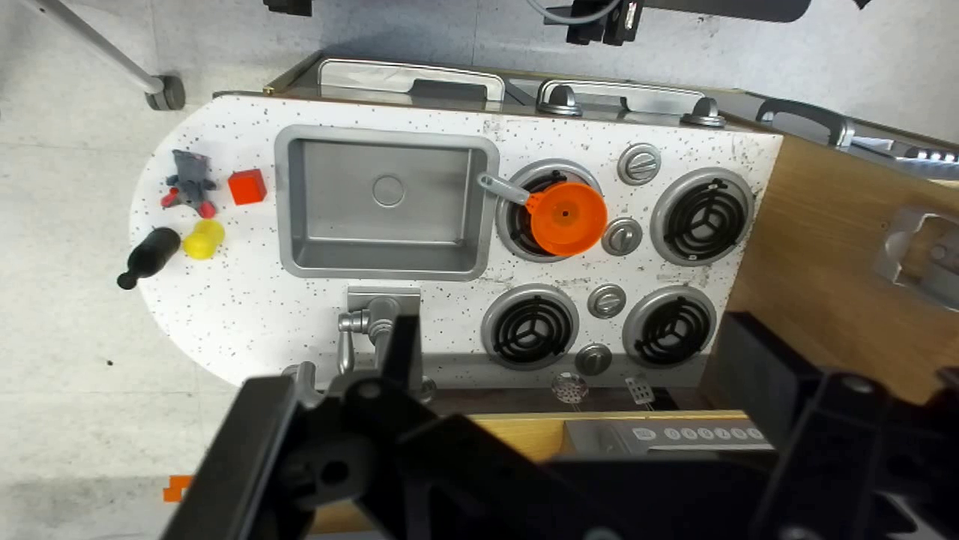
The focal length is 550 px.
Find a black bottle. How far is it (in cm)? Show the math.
Position in the image: (151, 253)
Opposite edges: (120, 286), (174, 232)
Size in pixels = sqrt((174 - 120)^2 + (286 - 232)^2) = 76 px
Physical size: about 8.6 cm
Depth = focal length * physical size / size in pixels = 550 * 8.6 / 76 = 62.2 cm
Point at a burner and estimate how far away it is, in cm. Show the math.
Position in the image: (530, 321)
Opposite edges: (483, 340), (576, 314)
Size in pixels = sqrt((576 - 483)^2 + (340 - 314)^2) = 97 px
Physical size: about 12.9 cm
Depth = focal length * physical size / size in pixels = 550 * 12.9 / 97 = 73.1 cm
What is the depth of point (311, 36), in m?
1.05
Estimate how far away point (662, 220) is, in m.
0.69
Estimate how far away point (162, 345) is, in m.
1.29
